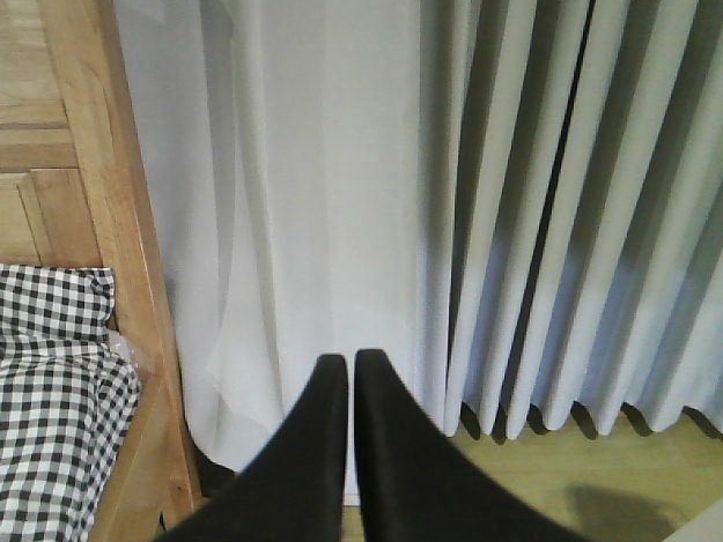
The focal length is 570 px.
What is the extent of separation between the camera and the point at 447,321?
44.39 inches

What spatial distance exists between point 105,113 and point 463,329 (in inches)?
29.52

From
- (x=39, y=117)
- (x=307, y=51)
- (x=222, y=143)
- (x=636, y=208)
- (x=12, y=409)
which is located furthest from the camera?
(x=636, y=208)

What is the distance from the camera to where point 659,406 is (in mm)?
1308

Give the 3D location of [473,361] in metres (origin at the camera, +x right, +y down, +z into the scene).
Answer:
(0.243, 0.195, 1.259)

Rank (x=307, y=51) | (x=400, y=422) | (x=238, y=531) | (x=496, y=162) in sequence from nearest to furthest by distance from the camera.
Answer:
(x=238, y=531) < (x=400, y=422) < (x=307, y=51) < (x=496, y=162)

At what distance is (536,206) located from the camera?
1.020 meters

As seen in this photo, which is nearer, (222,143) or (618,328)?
(222,143)

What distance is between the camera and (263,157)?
0.790 m

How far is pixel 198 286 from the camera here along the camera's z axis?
931 mm

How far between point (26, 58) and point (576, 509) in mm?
1225

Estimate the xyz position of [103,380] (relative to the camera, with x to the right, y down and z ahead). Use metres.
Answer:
(-0.334, 0.142, 0.748)

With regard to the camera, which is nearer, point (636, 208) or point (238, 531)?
point (238, 531)

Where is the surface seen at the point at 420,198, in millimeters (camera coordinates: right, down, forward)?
(96, -118, 924)

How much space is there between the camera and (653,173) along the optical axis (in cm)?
106.4

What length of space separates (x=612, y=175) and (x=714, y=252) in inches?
11.24

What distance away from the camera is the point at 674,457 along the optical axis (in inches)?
51.81

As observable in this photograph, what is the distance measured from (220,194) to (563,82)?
0.567 m

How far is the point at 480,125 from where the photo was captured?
959mm

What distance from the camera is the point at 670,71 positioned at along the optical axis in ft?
2.989

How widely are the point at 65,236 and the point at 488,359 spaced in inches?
33.10

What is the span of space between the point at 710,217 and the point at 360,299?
27.64 inches

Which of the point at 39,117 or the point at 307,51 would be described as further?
the point at 307,51
